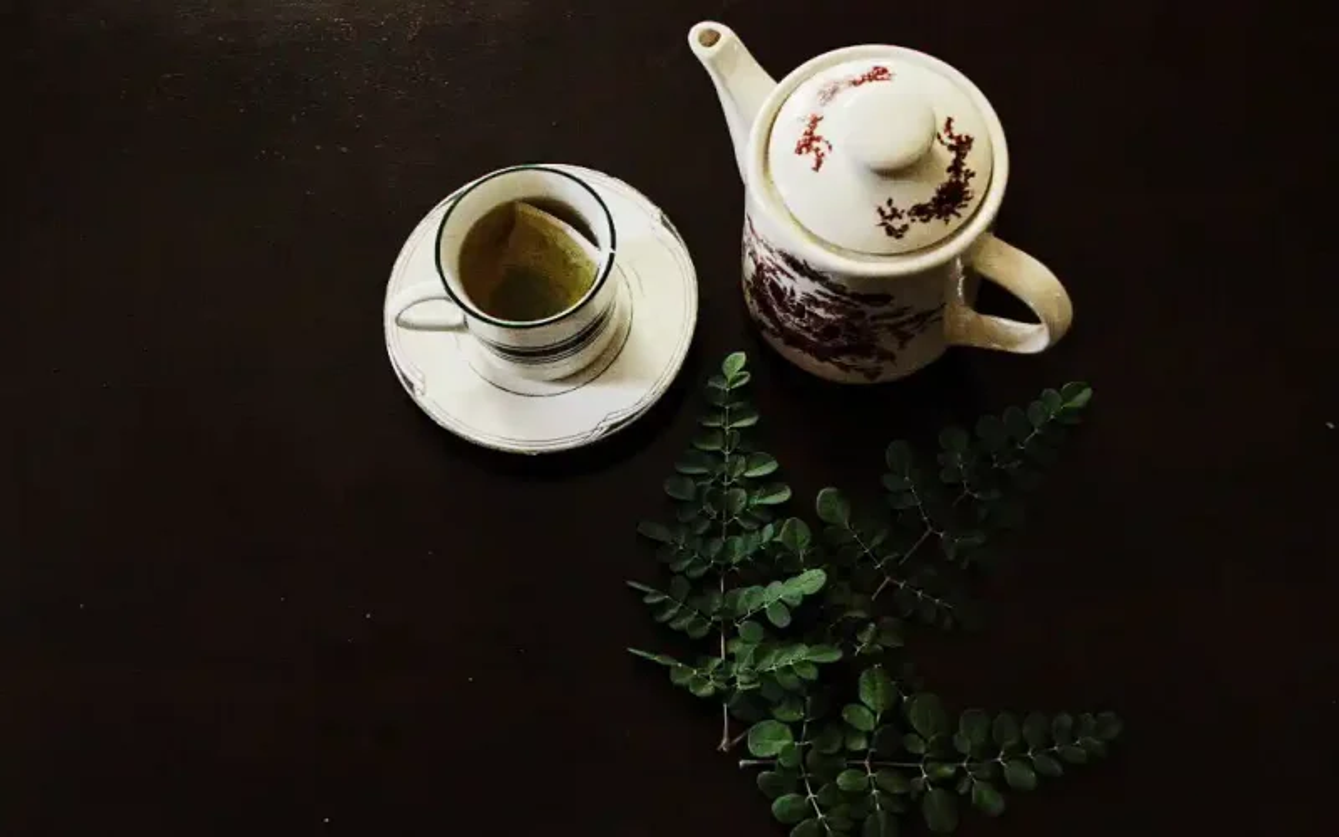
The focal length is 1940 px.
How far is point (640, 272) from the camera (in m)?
0.96
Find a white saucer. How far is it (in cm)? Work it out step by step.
Position in the image: (571, 397)
Endpoints: (414, 400), (695, 287)
Apparent size = √((695 - 414)² + (400 - 287)²) = 303 px
Actual size ≈ 14.8 cm
Depth = focal length · actual size / apparent size = 1940 · 14.8 / 303 = 94.8 cm
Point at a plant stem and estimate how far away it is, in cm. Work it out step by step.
Position in the image: (723, 531)
Endpoints: (723, 752), (727, 380)
Apparent size = √((727 - 723)² + (752 - 380)²) = 372 px
Actual size ≈ 17.4 cm
Depth = focal length · actual size / apparent size = 1940 · 17.4 / 372 = 90.7 cm
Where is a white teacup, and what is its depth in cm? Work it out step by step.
Position in the image: (526, 337)
Endpoints: (502, 365), (544, 166)
Apparent size = √((544 - 502)² + (365 - 166)²) = 203 px
Actual size ≈ 9.4 cm
Depth = focal length · actual size / apparent size = 1940 · 9.4 / 203 = 89.8 cm
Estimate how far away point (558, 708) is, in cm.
92.4
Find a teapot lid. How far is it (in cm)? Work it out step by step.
Position in the image: (881, 154)
Endpoints: (767, 149), (991, 158)
Apparent size = √((991 - 767)² + (158 - 149)²) = 224 px
Actual size ≈ 9.3 cm
Depth = focal length · actual size / apparent size = 1940 · 9.3 / 224 = 80.5 cm
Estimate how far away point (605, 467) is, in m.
0.95
